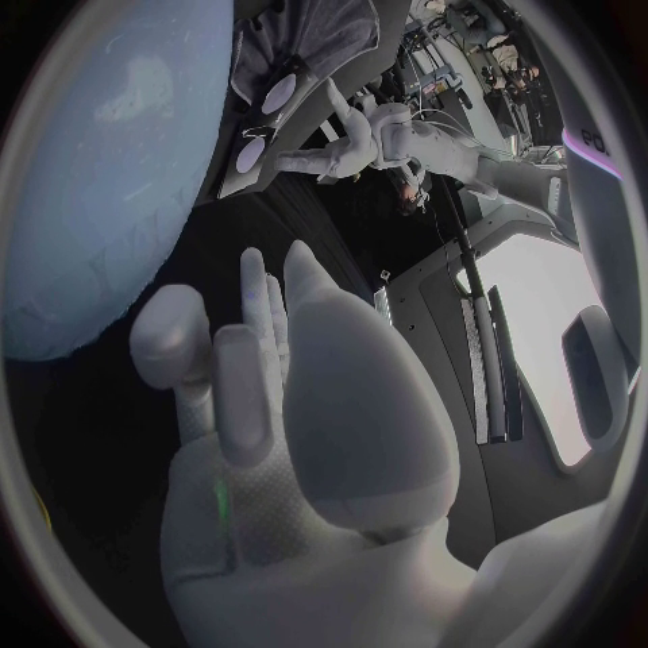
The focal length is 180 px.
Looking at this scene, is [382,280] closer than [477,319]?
No

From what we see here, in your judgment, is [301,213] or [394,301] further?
[394,301]

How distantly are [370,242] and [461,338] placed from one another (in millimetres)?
1846

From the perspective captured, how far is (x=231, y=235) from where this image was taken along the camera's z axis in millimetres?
839

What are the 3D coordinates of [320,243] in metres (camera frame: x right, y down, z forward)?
(0.015, -0.683, 1.863)

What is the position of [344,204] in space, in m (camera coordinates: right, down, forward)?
(0.397, -1.479, 2.570)

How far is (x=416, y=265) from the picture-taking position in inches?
104.92

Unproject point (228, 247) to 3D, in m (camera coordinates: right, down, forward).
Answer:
(-0.445, -0.301, 0.803)

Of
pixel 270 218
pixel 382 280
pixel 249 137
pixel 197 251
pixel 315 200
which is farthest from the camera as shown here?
pixel 382 280

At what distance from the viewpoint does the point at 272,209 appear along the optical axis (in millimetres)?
1261

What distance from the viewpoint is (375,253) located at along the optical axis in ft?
9.247

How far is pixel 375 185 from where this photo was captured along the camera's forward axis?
233.0 centimetres

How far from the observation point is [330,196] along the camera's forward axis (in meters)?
2.556

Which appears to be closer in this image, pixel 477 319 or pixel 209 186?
pixel 209 186

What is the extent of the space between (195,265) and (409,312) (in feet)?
7.557

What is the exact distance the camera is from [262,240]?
3.419ft

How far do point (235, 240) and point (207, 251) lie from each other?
7.89 inches

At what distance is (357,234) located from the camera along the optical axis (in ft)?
9.021

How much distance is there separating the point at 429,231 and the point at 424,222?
0.502ft

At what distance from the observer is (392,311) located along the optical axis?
8.181 feet

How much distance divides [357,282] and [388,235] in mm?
847

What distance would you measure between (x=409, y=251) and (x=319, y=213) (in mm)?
1536

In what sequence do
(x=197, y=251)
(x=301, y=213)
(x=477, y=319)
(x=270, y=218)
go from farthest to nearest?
(x=301, y=213)
(x=270, y=218)
(x=197, y=251)
(x=477, y=319)
